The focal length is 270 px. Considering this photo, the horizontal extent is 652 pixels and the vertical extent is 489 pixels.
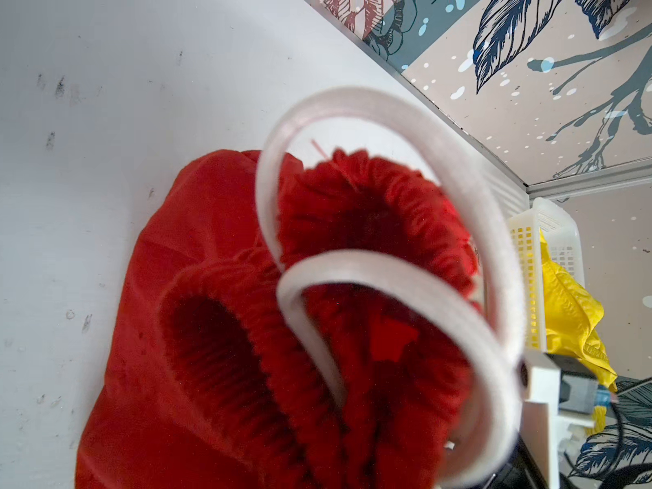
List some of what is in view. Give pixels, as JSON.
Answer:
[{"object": "white drawstring", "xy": [374, 97]}]

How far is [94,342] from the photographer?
0.20m

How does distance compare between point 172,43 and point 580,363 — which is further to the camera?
point 172,43

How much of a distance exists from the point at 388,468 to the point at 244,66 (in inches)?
12.53

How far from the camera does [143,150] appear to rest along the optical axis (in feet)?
0.73

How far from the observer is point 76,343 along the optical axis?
0.638 ft

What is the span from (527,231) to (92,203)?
55.8 centimetres

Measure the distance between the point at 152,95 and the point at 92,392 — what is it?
0.21m

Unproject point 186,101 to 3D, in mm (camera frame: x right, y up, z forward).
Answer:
(-121, 117, 245)

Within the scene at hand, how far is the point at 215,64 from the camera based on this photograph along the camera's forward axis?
0.26 meters

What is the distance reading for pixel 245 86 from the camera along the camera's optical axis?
276 millimetres

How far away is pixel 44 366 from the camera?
185 mm

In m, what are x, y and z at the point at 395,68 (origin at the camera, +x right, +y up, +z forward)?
(0.119, 0.278, 0.452)

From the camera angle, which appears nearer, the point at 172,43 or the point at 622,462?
the point at 172,43

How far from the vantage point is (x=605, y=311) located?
0.60 metres

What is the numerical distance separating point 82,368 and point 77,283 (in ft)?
0.18

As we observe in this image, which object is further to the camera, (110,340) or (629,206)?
(629,206)

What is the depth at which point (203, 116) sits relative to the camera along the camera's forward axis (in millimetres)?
251
